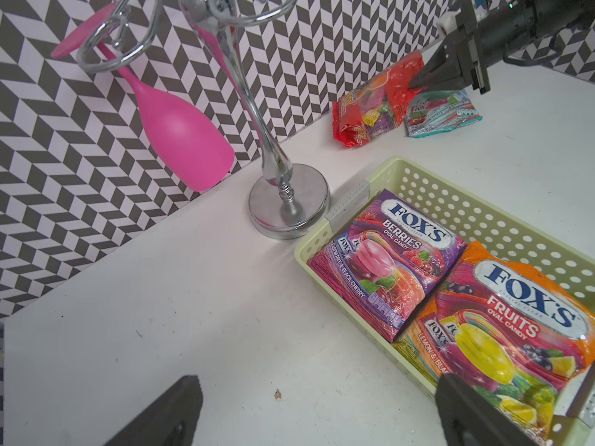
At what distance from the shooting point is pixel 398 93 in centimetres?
46.0

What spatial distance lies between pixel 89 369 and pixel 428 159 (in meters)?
0.631

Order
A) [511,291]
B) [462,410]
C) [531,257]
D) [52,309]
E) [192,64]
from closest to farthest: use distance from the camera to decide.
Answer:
[462,410] → [511,291] → [531,257] → [192,64] → [52,309]

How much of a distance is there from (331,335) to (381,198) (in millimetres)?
186

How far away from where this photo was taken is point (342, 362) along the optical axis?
0.304m

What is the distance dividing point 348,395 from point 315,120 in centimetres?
50.6

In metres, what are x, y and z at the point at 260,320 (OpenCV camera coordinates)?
(-0.051, 0.133, 0.353)

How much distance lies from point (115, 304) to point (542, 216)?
0.683 m

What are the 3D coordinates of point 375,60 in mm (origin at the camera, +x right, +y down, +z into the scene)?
(182, -349, 592)

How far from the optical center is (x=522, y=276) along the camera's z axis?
24.2 centimetres

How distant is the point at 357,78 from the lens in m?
0.593

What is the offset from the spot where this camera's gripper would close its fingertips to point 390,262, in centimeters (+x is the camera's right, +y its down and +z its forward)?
(10.3, -1.3, 18.8)

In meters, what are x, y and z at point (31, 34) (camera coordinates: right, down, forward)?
(-0.288, -0.190, 0.299)

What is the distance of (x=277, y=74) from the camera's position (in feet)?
1.577

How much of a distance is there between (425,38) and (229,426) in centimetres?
85.2

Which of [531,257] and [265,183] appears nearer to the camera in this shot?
[531,257]

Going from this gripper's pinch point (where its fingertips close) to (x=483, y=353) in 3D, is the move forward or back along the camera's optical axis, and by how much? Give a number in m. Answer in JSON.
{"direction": "forward", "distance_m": 0.117}

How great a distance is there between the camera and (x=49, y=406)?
34.7 centimetres

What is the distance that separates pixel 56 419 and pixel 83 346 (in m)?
0.085

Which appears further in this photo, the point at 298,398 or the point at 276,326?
the point at 276,326

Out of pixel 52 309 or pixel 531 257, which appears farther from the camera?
pixel 52 309

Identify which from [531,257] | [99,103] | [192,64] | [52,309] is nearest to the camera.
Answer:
[531,257]

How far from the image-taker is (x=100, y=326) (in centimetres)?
40.0

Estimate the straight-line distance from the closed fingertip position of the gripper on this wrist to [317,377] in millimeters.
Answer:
244

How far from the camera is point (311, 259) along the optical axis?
322mm

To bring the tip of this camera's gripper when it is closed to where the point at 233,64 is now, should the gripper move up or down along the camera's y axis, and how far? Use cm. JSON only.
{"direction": "up", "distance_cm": 21.2}

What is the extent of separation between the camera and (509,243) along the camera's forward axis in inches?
11.69
